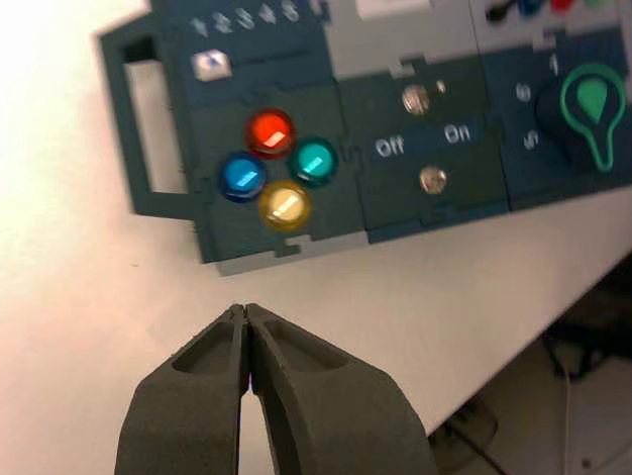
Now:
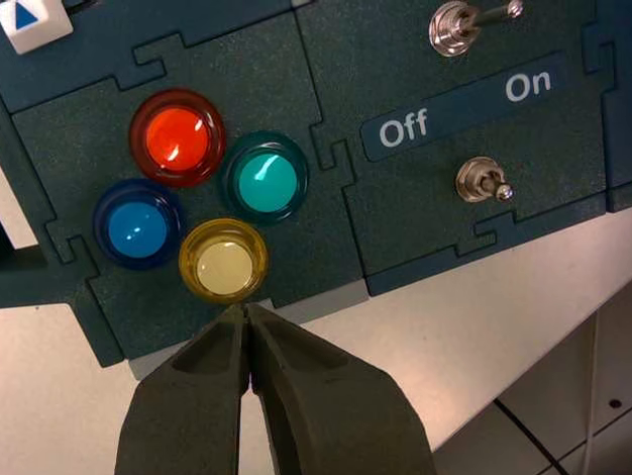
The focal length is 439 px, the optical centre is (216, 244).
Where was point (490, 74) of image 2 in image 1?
[435, 124]
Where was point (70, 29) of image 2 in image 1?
[231, 74]
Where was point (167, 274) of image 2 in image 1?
[252, 208]
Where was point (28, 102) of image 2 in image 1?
[198, 105]
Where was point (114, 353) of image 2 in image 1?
[212, 255]
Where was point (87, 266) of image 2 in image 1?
[208, 196]
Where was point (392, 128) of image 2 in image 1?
[384, 146]
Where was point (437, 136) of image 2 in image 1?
[409, 154]
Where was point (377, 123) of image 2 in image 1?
[375, 142]
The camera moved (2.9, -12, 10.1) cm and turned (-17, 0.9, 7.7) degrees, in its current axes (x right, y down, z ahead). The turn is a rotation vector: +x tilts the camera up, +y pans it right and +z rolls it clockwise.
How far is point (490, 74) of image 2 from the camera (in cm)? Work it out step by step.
Match in image 1: (435, 124)
Lens distortion: small
With the camera's turn undone = (435, 124) rotated by (17, -0.9, -7.7) degrees = (429, -66)
Disparity in y = -66 - 74 = -140 px
Pixels from centre = -66 - 244 = -310 px
Depth = (focal length * move down - pixels from centre * move ahead) / disparity = (439 * (-12) - (-310) * 10.1) / (-140) = (-5268 - (-3131)) / (-140) = -2137 / (-140) = 15.3 cm
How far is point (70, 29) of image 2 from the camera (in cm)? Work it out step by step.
Match in image 1: (231, 74)
Lens distortion: small
With the camera's turn undone = (231, 74) rotated by (17, -0.9, -7.7) degrees = (189, -101)
Disparity in y = -101 - 29 = -130 px
Pixels from centre = -101 - 244 = -345 px
Depth = (focal length * move down - pixels from centre * move ahead) / disparity = (439 * (-12) - (-345) * 10.1) / (-130) = (-5268 - (-3484.5)) / (-130) = -1783.5 / (-130) = 13.7 cm
